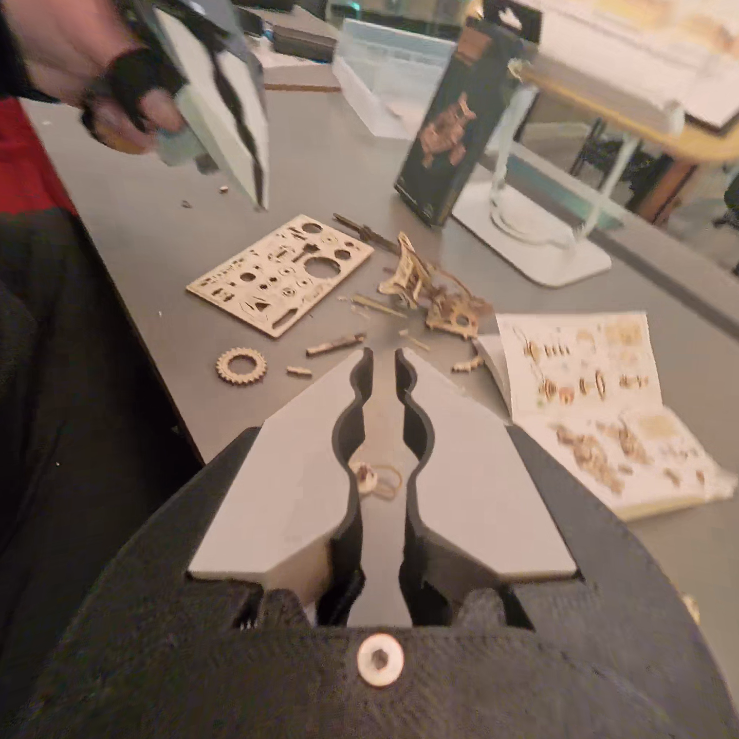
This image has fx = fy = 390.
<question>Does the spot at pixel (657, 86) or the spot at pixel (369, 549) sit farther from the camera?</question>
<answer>The spot at pixel (657, 86).</answer>
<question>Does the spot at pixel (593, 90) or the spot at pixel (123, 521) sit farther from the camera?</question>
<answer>The spot at pixel (593, 90).</answer>
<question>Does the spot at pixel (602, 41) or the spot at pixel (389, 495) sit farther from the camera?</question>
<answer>The spot at pixel (602, 41).</answer>
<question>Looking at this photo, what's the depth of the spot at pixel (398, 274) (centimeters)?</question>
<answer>31.9 centimeters.</answer>
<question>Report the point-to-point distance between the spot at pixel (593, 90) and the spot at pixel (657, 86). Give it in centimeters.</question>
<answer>5.3 centimeters.</answer>
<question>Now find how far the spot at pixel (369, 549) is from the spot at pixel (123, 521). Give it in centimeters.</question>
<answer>14.0 centimeters.</answer>
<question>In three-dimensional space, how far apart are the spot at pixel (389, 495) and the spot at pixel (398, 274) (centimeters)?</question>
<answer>17.3 centimeters.</answer>
